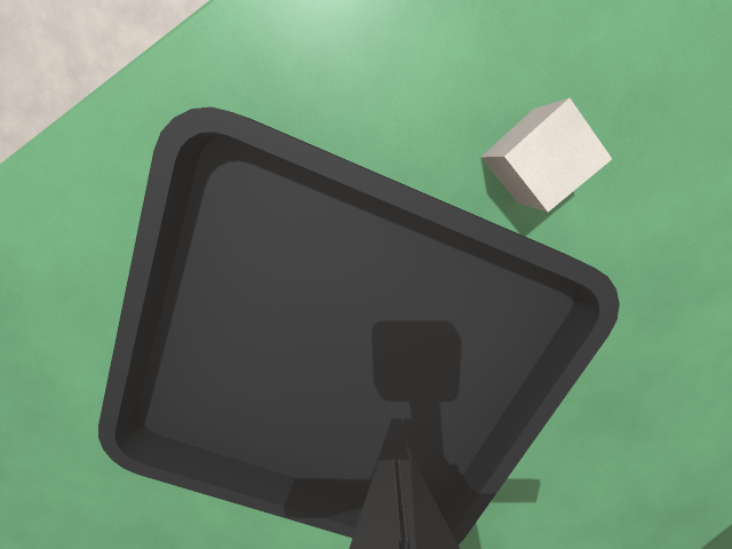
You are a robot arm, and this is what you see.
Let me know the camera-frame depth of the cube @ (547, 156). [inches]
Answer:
Approximately 5 in.
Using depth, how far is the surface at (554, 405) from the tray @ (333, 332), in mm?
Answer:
About 107 mm.
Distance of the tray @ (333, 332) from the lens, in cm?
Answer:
17 cm.
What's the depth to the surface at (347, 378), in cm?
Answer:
17 cm from the camera.
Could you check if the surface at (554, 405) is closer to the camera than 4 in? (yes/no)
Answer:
no
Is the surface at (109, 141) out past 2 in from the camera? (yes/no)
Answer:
yes
